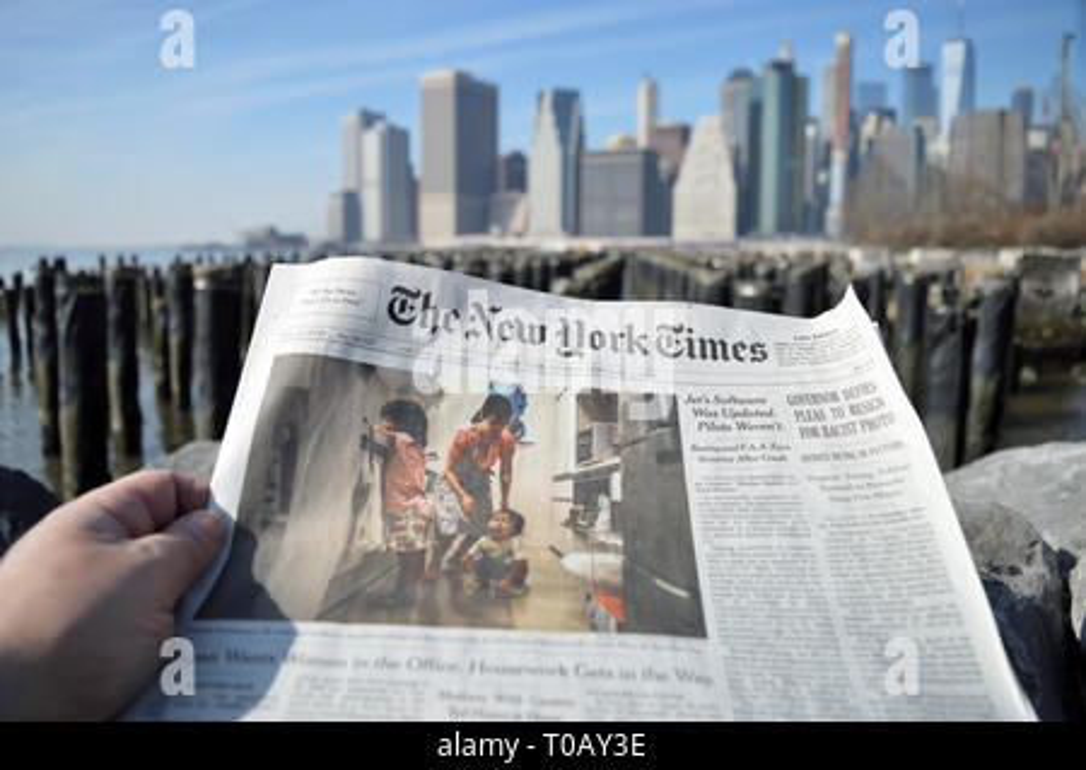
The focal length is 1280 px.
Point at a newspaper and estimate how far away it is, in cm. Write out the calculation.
Pixel: (606, 534)
Opposite edges: (215, 483), (968, 556)
Apparent size = √((968 - 215)² + (556 - 483)²) = 757 px
True size ≈ 30.0 cm
Distance from the camera = focal length · true size / apparent size = 1280 · 30.0 / 757 = 50.7 cm
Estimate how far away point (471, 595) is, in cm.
48.1
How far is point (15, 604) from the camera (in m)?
0.431
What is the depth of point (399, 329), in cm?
54.8
